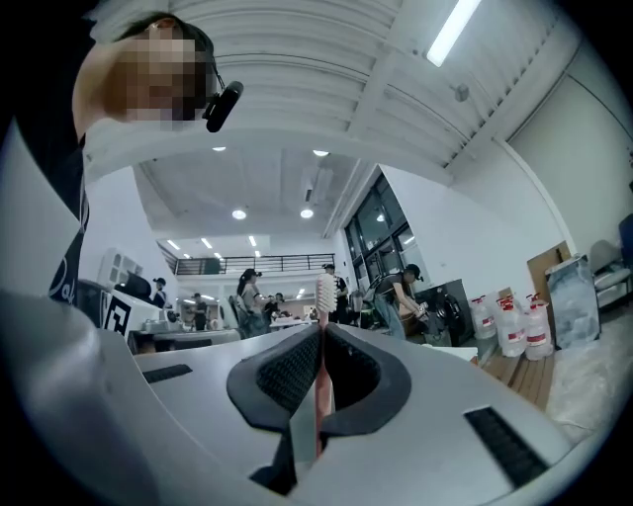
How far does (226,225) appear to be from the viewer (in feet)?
21.278

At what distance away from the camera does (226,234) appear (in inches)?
264.44

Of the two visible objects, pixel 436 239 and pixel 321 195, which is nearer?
pixel 436 239

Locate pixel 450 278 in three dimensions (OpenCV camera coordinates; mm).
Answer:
(2305, 475, 2150)

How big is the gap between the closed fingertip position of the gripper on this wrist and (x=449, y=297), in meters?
1.928

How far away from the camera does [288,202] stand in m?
6.039

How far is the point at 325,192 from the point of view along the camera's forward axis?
558.7 centimetres

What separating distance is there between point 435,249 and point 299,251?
5.708 meters

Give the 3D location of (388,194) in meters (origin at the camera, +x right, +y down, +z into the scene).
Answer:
(2.047, -1.757, 4.171)

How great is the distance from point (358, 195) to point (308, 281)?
4053 mm

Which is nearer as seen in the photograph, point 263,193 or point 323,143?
point 323,143

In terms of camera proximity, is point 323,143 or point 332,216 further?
point 332,216

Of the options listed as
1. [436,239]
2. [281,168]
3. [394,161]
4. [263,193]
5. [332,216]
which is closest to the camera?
[394,161]

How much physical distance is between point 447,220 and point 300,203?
5306 millimetres

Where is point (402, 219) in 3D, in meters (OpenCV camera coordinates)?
(2.077, -0.817, 3.520)

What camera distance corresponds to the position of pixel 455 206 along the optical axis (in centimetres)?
199.0

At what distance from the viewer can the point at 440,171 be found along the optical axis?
71.67 inches

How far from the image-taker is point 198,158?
359.9 centimetres

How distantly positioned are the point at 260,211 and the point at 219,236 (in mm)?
2664

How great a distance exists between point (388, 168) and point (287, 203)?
163.11 inches

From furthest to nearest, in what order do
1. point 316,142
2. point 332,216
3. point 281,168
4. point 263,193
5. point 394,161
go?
1. point 332,216
2. point 263,193
3. point 281,168
4. point 394,161
5. point 316,142

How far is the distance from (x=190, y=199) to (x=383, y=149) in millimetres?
7120

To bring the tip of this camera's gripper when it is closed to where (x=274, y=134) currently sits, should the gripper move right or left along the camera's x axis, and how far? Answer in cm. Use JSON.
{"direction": "left", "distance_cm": 45.1}

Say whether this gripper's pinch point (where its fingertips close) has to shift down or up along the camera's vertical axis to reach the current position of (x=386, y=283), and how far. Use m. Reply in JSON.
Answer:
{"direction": "down", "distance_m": 0.363}

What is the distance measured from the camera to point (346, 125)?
1.400 metres

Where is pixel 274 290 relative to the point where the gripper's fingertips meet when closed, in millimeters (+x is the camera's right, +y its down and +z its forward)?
(-2028, 1628, 6133)

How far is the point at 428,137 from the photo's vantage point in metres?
1.515
